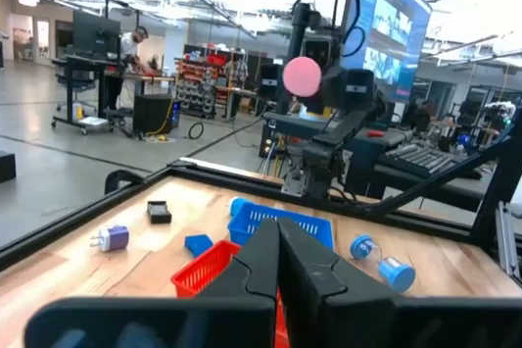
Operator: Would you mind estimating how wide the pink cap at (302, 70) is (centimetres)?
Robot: 6 cm
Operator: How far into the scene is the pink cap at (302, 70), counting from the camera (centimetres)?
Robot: 52 cm
